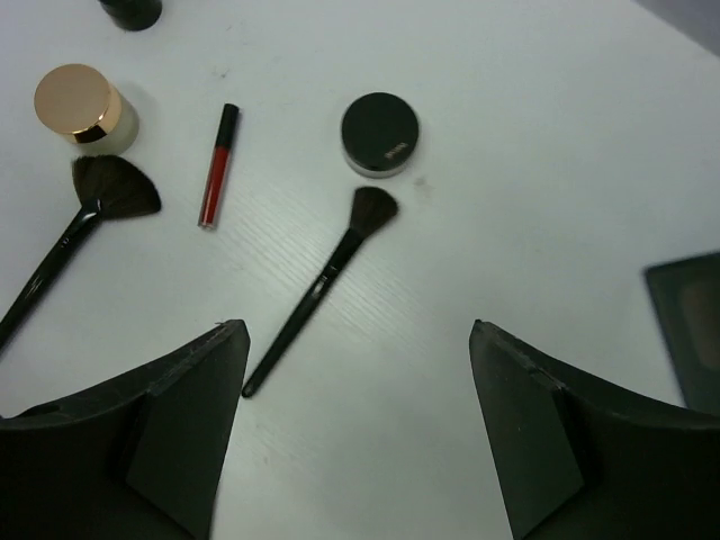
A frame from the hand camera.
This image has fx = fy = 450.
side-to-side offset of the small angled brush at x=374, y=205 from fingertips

Right: 1.3 centimetres.

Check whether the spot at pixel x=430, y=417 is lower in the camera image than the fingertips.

Yes.

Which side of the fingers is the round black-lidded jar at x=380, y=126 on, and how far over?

Right: 1.7 centimetres.

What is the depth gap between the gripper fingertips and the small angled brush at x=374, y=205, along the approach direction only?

~18.3 centimetres.

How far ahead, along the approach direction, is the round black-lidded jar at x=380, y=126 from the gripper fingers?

~22.5 centimetres.

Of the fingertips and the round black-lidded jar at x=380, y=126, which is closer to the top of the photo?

The round black-lidded jar at x=380, y=126.

